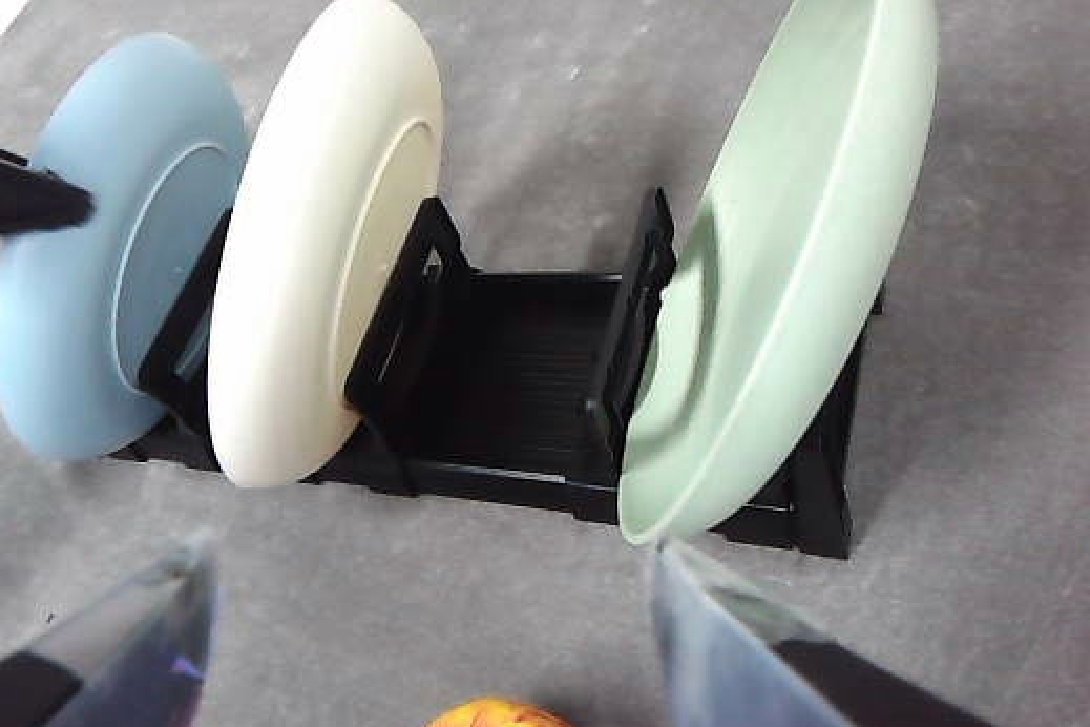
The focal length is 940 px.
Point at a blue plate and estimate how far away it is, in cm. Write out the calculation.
Location: (148, 133)
Opposite edges: (41, 455), (177, 40)
Span in the image = √((177 − 41)² + (455 − 40)²) = 437 px
Physical span ≈ 19.1 cm
Distance from the camera = focal length × physical span / span in the image = 940 × 19.1 / 437 = 41.1 cm
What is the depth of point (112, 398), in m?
0.426
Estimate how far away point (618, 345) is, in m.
0.346
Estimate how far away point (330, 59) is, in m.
0.301
